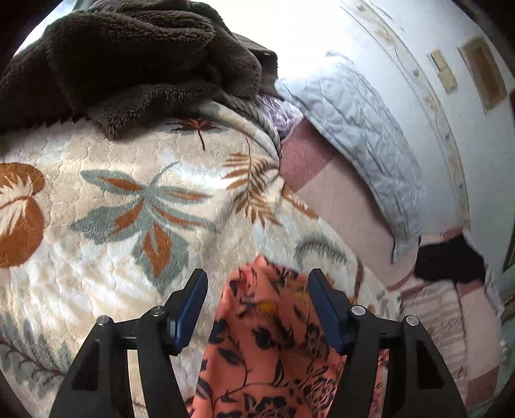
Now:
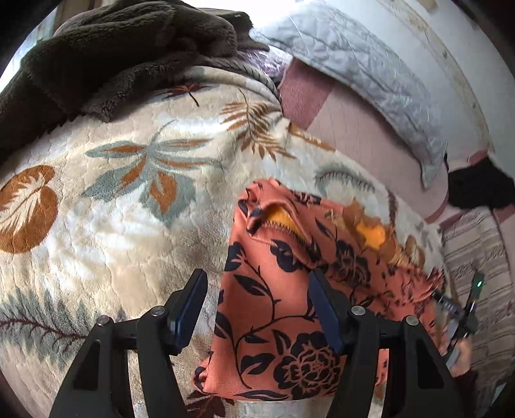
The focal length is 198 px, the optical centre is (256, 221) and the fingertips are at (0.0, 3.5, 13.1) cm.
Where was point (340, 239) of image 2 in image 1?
[311, 322]
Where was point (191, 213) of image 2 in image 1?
[182, 281]
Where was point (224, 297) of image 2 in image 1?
[207, 365]
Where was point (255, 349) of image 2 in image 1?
[228, 407]
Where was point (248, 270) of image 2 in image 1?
[230, 345]
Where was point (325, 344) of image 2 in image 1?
[284, 404]
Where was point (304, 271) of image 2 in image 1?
[275, 349]
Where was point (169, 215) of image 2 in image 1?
[162, 280]
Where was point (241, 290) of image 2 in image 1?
[222, 360]
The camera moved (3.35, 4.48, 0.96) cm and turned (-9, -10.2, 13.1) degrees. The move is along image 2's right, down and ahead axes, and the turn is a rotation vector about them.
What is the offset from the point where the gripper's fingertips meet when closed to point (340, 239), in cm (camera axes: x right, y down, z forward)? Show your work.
In image 1: (311, 322)
Lens distortion: too large to triangulate
Depth ≈ 23.0 cm
Right of the camera ≈ 10.5 cm
Down from the camera ≈ 2.2 cm
From the fingertips = (right, down, depth) − fingertips = (10.5, 2.2, 23.0) − (0.0, 3.5, 13.1) = (10.5, -1.3, 9.9) cm
Between the fingers? no
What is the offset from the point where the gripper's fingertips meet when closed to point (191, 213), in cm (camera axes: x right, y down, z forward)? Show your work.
In image 1: (182, 281)
Lens distortion: too large to triangulate
Depth ≈ 17.3 cm
Right of the camera ≈ -5.9 cm
Down from the camera ≈ -0.7 cm
From the fingertips = (right, down, depth) − fingertips = (-5.9, -0.7, 17.3) − (0.0, 3.5, 13.1) = (-5.9, -4.2, 4.2) cm
Between the fingers? no
